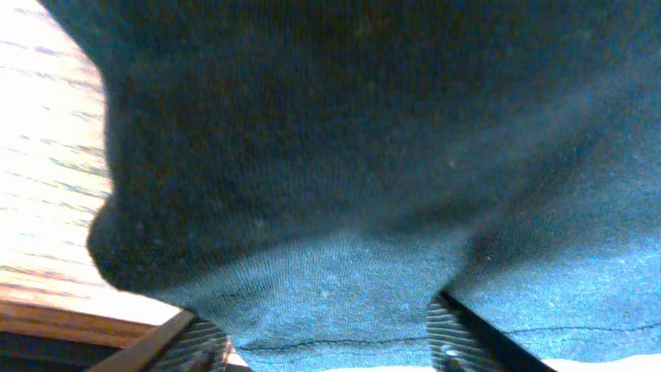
the surface at (395, 192) camera depth: 6.7 cm.
depth at the surface at (394, 221): 7.3 cm.
range to the surface at (365, 253): 8.0 cm.
camera-to-surface at (251, 174) distance: 6.3 cm.
depth of the surface at (397, 152): 6.2 cm.
the surface at (404, 173) z distance from camera: 6.4 cm.
the surface at (108, 186) depth estimate: 6.8 cm.
range the surface at (394, 221) to the surface at (108, 186): 6.0 cm.
